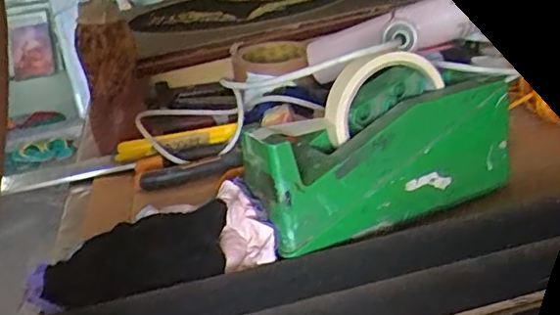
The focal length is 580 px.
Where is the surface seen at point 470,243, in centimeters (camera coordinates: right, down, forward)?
(12.5, 5.6, 37.9)

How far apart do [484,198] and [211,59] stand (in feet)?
1.326

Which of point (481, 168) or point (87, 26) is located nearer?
point (481, 168)

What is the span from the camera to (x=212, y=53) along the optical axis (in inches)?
28.47

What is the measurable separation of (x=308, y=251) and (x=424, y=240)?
7.8 centimetres

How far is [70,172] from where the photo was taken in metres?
0.593

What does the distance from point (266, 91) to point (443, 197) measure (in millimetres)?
231

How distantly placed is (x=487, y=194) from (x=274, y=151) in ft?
0.602

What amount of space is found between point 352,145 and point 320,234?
6.7 centimetres

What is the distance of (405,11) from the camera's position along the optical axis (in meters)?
0.615

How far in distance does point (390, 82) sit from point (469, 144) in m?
0.076

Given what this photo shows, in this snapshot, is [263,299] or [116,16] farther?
[116,16]

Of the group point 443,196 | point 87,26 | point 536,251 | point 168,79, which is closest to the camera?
point 536,251

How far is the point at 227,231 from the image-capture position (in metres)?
0.429

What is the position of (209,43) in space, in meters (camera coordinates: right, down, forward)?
(-0.090, -0.145, 0.732)

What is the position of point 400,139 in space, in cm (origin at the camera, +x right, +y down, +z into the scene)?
(8.5, -1.3, 40.6)

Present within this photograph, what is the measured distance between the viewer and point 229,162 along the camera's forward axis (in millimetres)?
554

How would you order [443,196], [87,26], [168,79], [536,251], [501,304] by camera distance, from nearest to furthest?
[501,304]
[536,251]
[443,196]
[87,26]
[168,79]

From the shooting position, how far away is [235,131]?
580 mm

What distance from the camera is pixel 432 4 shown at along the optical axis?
60.5 cm

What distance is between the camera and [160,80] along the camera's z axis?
0.733 metres

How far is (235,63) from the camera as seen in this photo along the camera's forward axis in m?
0.710

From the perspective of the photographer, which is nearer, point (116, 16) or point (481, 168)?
point (481, 168)
